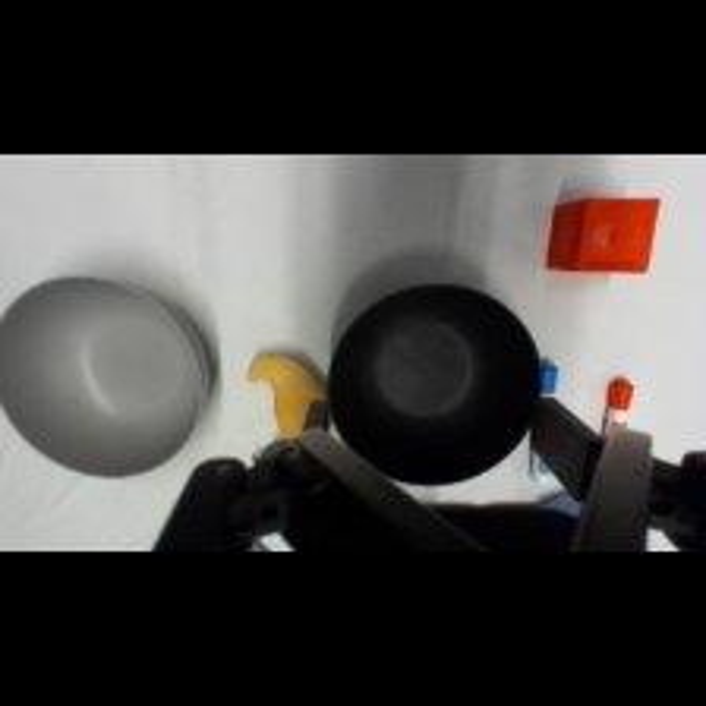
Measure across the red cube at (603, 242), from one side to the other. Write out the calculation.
Physical size ~ 5.3 cm
Opposite edges: (603, 200), (603, 272)
Apparent size = 272 - 200 = 72 px
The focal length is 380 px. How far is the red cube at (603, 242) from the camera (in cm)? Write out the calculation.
Depth = focal length * physical size / apparent size = 380 * 5.3 / 72 = 28.0 cm
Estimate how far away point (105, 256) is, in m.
0.345
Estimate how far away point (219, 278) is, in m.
0.348
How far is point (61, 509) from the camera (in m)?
0.400
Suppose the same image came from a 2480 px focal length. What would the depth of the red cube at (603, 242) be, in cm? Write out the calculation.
Depth = focal length * physical size / apparent size = 2480 * 5.3 / 72 = 182.6 cm
